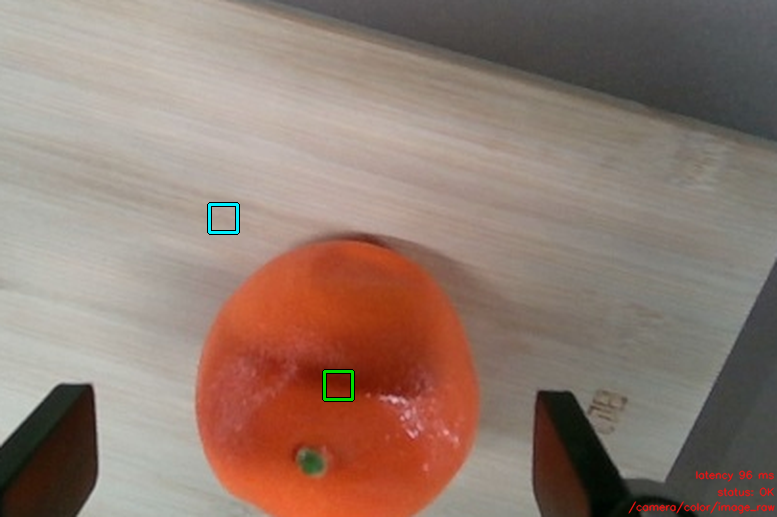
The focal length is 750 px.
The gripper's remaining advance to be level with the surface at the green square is 0.012 meters.
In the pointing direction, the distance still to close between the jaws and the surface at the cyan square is 0.061 meters.
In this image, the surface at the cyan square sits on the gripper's left.
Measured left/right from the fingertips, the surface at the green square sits 0.005 meters to the right.
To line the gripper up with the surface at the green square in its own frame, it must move 0.005 meters up.
